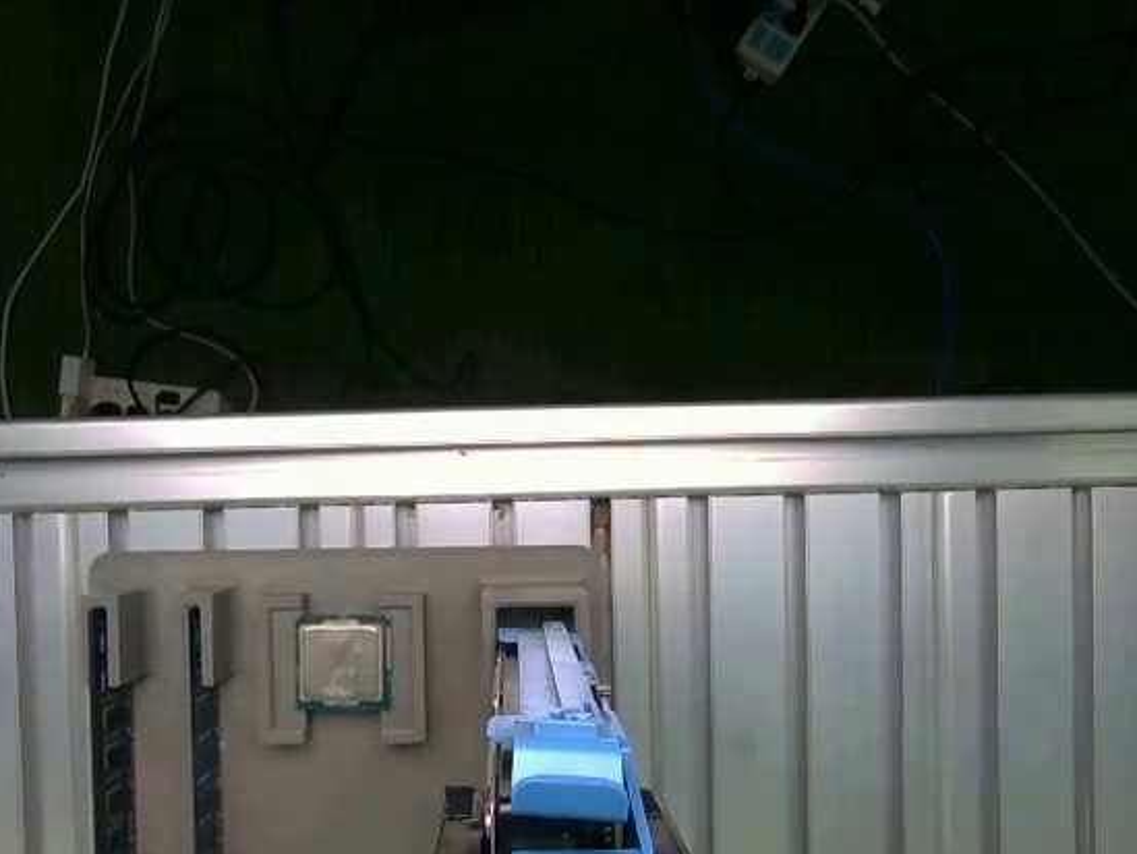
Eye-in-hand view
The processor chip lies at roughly 12.5 inches from the camera.
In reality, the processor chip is 1.4 inches wide.
